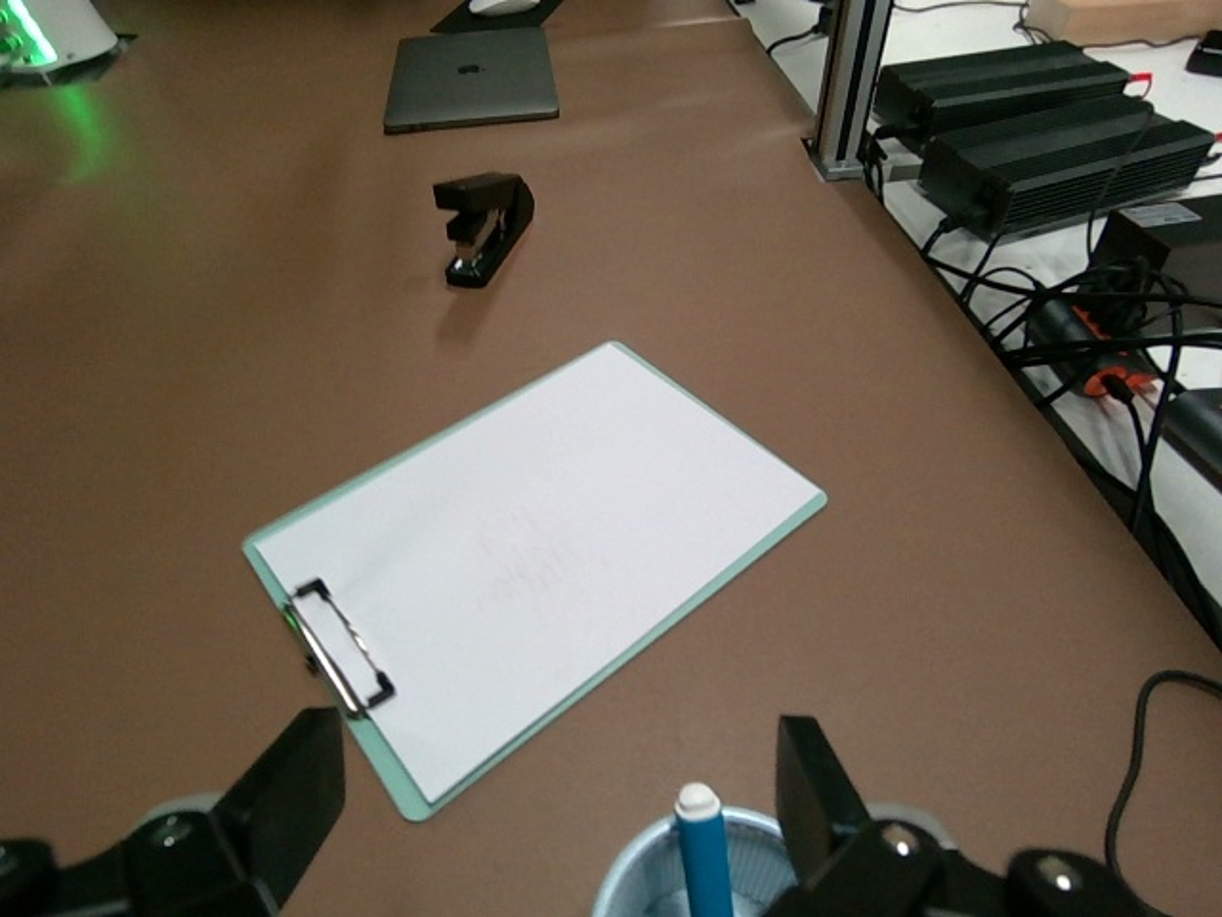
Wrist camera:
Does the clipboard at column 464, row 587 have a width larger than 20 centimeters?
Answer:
yep
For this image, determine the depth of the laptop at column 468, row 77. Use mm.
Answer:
969 millimeters
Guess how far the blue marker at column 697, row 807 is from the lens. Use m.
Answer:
0.240 meters
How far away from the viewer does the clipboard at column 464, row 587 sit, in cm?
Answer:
43.8 centimeters
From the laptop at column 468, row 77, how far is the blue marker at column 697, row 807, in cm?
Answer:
98.3 centimeters
